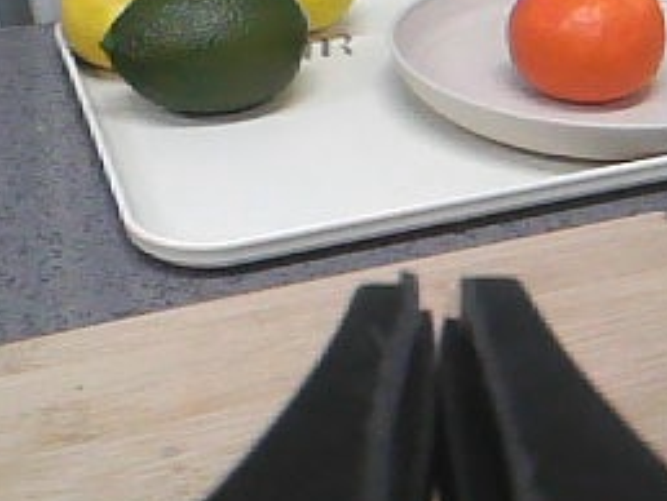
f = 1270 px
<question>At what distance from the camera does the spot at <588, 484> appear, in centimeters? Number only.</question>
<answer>8.0</answer>
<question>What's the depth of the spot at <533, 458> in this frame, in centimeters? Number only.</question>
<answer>8.3</answer>
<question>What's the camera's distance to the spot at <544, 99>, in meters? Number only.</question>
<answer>0.571</answer>
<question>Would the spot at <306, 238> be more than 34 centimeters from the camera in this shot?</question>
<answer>Yes</answer>
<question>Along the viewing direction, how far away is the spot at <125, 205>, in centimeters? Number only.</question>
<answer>46.9</answer>
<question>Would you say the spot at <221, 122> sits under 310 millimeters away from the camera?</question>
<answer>No</answer>
